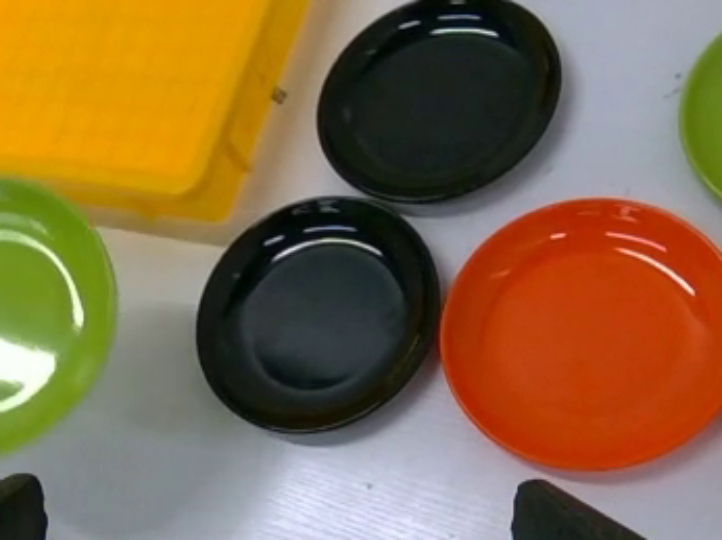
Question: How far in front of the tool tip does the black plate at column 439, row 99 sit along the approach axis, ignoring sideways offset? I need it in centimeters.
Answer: Something like 38.6 centimeters.

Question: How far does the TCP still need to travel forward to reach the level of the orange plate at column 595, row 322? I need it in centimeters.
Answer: Around 22.7 centimeters to go.

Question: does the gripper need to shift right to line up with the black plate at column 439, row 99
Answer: Yep.

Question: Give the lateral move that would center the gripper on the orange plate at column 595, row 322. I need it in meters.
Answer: Close to 0.158 meters right.

